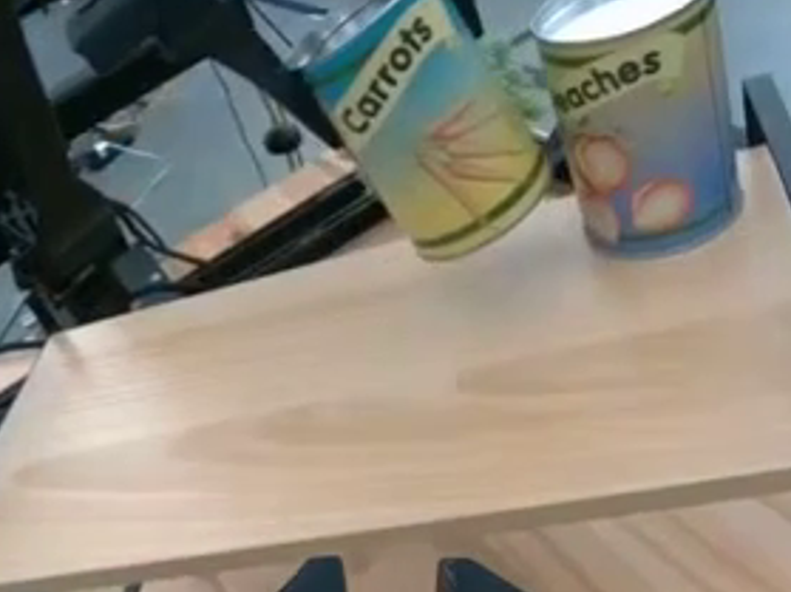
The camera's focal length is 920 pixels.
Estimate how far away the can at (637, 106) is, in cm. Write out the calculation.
Actual span ≈ 6.0 cm
Endpoints: (560, 117), (726, 94)
Span in the image = √((726 − 560)² + (117 − 94)²) = 168 px
Distance = focal length × actual span / span in the image = 920 × 6.0 / 168 = 32.9 cm
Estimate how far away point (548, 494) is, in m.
0.319
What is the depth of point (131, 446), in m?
0.444
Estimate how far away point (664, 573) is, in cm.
44.6
